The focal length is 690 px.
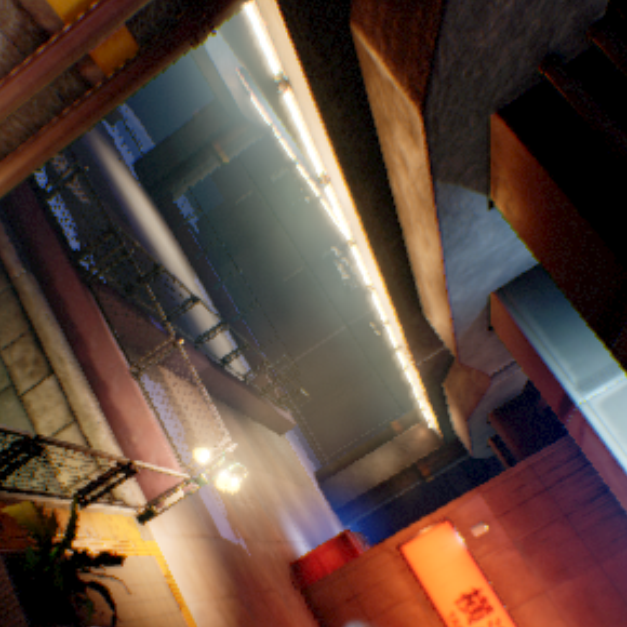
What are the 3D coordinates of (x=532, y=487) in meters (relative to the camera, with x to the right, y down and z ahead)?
(5.94, 4.86, 18.99)

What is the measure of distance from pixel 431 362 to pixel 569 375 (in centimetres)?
801

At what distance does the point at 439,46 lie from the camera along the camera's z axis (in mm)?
6748

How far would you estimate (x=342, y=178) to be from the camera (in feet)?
33.8

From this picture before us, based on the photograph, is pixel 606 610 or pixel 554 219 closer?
pixel 554 219

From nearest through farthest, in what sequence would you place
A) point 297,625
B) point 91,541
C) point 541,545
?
point 91,541, point 297,625, point 541,545

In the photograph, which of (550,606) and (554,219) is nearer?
(554,219)

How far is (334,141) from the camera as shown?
9.52 metres

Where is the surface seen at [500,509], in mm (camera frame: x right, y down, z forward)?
(5113, 5481, 18966)

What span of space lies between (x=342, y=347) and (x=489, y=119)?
40.7 metres

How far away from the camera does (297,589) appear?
62.3 ft

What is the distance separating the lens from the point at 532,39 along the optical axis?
7477mm

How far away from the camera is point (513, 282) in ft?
43.1

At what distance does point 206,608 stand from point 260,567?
15.8 feet

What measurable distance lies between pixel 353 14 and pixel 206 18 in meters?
2.81

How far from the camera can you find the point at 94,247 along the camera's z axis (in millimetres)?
15453

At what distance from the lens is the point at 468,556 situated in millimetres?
18541

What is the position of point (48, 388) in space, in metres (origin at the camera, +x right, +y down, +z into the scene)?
(-5.63, 1.61, 14.15)

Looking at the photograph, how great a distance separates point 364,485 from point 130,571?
76.9ft

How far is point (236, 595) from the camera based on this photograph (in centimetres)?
1438

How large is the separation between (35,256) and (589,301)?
11.8 meters

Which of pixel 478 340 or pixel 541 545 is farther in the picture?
pixel 541 545

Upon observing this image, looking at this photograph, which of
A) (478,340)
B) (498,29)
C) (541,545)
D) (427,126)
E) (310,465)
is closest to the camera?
(498,29)
